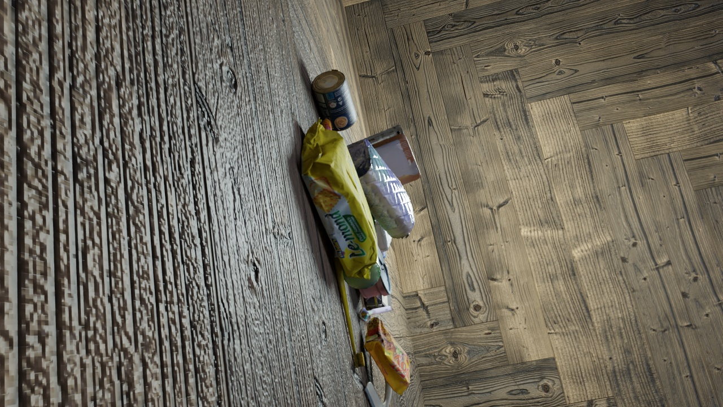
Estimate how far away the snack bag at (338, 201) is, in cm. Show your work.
Edges: (311, 127), (369, 278)
True span across the line of sight ≈ 27.3 cm
Span in the image = √((369 − 311)² + (278 − 127)²) = 162 px
Focal length ≈ 520 px
Depth = focal length × true span ÷ span in the image = 520 × 27.3 ÷ 162 = 87.6 cm
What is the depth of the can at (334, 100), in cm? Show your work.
Edges: (324, 72), (343, 130)
True span across the line of sight ≈ 13.2 cm
Span in the image = √((343 − 324)² + (130 − 72)²) = 61 px
Depth = focal length × true span ÷ span in the image = 520 × 13.2 ÷ 61 = 112.5 cm
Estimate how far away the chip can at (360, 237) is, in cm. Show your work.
Edges: (352, 214), (356, 289)
True span across the line of sight ≈ 14.8 cm
Span in the image = √((356 − 352)² + (289 − 214)²) = 75 px
Depth = focal length × true span ÷ span in the image = 520 × 14.8 ÷ 75 = 102.6 cm
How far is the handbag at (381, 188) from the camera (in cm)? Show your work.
Edges: (366, 139), (402, 237)
True span across the line of sight ≈ 21.7 cm
Span in the image = √((402 − 366)² + (237 − 139)²) = 104 px
Depth = focal length × true span ÷ span in the image = 520 × 21.7 ÷ 104 = 108.5 cm
